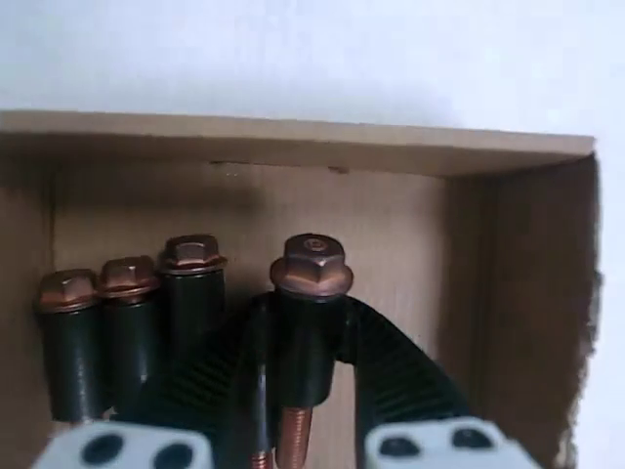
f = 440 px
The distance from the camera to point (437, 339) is 16.1 cm.
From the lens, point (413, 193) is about 15.6 cm away.
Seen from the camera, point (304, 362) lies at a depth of 11.9 cm.
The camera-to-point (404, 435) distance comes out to 7.6 cm.
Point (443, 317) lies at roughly 16.1 cm from the camera.
